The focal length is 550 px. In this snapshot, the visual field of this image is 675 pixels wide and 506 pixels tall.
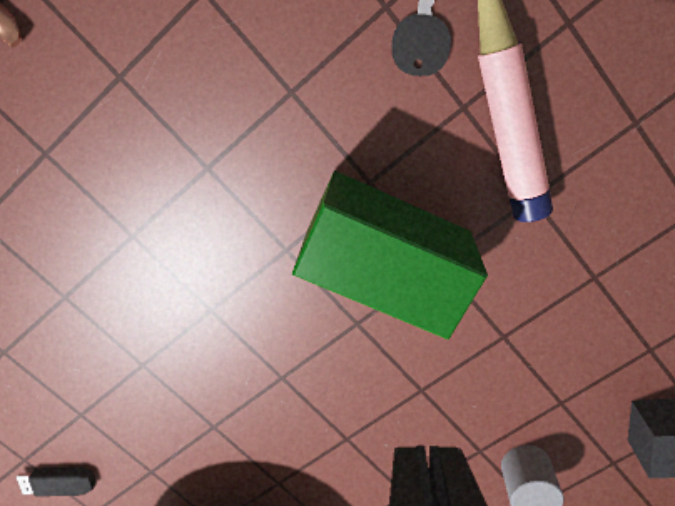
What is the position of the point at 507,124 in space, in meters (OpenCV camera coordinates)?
(0.074, -0.056, 0.238)

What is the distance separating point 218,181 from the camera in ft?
0.91

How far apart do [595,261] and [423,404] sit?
12.6cm

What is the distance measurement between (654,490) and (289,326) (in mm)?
245

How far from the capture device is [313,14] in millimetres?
242

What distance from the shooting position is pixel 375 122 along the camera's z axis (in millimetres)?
259

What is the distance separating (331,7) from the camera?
24.1 cm

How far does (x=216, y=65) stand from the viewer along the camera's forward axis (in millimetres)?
255

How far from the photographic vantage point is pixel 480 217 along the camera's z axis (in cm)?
27.4

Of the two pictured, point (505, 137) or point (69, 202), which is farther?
point (69, 202)

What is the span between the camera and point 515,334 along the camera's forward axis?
11.79 inches

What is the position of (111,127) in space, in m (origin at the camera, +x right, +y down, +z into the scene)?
(-0.109, -0.061, 0.271)

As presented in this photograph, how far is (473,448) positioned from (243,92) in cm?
24.1

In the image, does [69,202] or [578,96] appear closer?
[578,96]

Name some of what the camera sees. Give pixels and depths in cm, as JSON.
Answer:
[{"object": "key", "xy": [421, 32], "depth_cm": 23.9}, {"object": "cylinder", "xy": [532, 483], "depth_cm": 30.4}, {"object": "plug", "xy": [57, 481], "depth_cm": 35.5}, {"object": "marker", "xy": [510, 102], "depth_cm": 23.3}, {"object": "block", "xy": [391, 256], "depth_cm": 22.9}]

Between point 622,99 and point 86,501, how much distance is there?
395 mm

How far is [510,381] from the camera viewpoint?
12.28 inches
